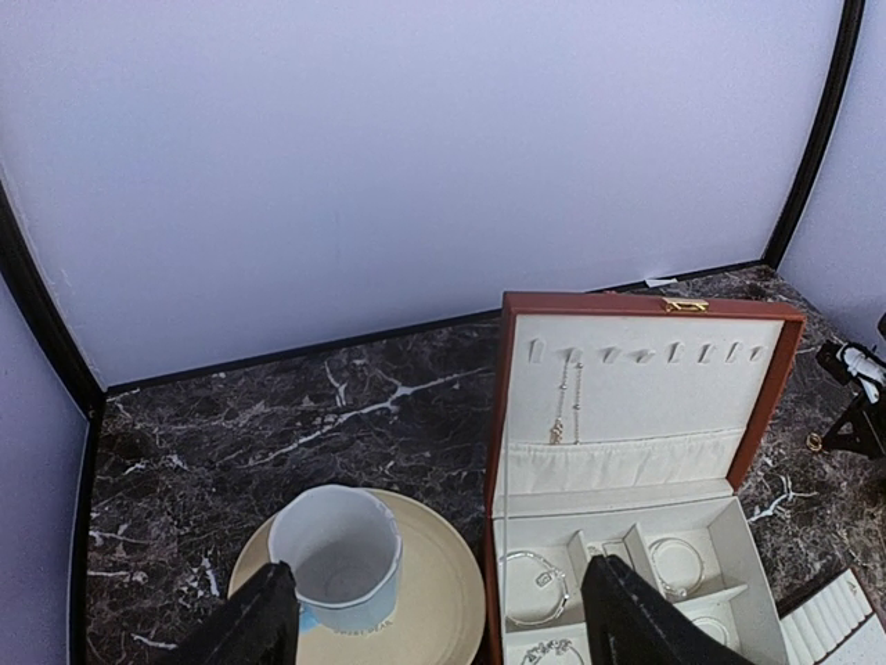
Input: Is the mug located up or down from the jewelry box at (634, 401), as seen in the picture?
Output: down
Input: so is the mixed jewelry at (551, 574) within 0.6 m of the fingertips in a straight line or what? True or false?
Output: true
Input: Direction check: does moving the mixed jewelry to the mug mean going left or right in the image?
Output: left
